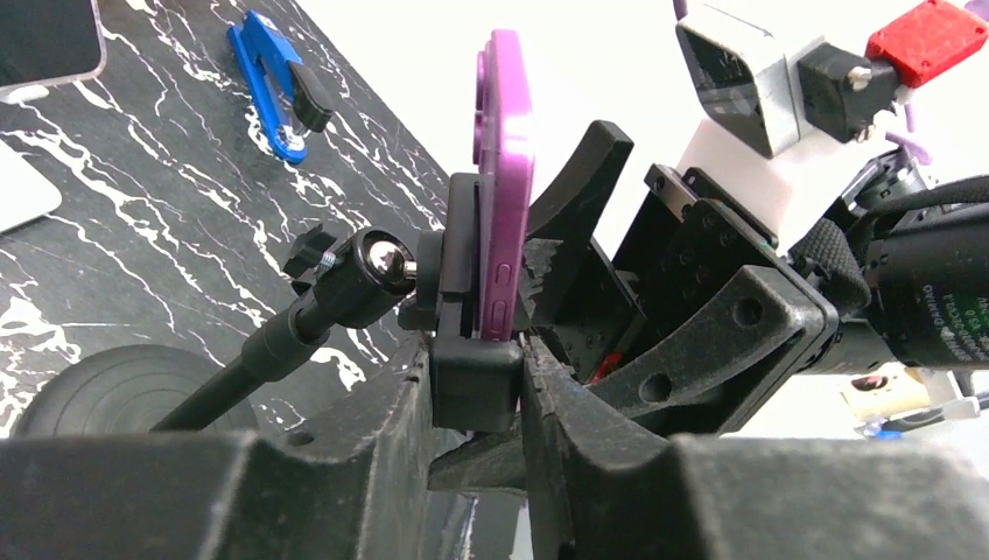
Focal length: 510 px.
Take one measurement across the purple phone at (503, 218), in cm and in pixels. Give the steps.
Real span ≈ 7.7 cm
Endpoints: (503, 30), (503, 340)
Span in pixels = 340 - 30 = 310 px
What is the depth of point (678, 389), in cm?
14.3
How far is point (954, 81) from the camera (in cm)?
55.2
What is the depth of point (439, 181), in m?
0.667
